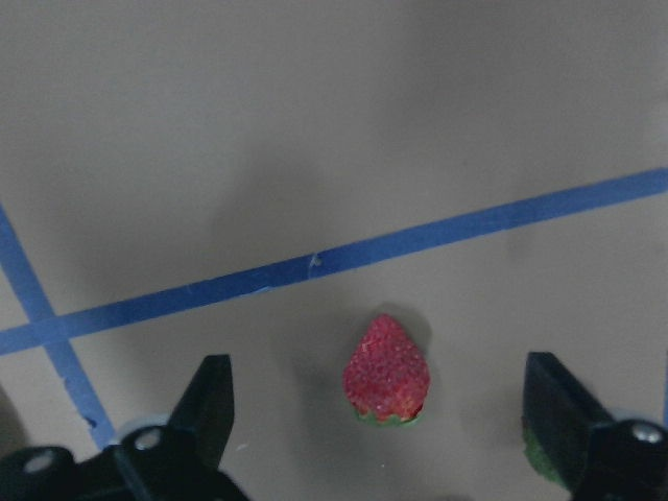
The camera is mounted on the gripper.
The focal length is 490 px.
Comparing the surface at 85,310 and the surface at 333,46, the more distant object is the surface at 85,310.
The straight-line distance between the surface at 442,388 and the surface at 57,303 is 149mm.
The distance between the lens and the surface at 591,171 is 170mm.
